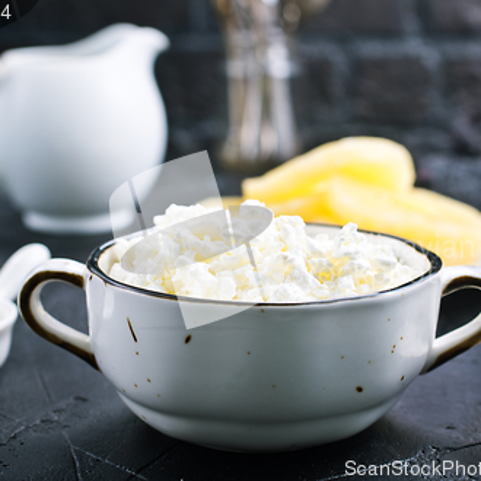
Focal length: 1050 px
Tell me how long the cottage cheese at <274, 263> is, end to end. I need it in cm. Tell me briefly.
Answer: It's 10.3 cm long.
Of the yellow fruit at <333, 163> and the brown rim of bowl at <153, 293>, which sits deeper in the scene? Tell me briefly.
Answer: The yellow fruit, by depth.
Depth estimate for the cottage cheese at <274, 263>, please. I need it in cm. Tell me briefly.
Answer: It's roughly 34.5 cm from the lens.
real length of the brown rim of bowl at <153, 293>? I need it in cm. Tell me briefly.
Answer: That's around 12.0 cm.
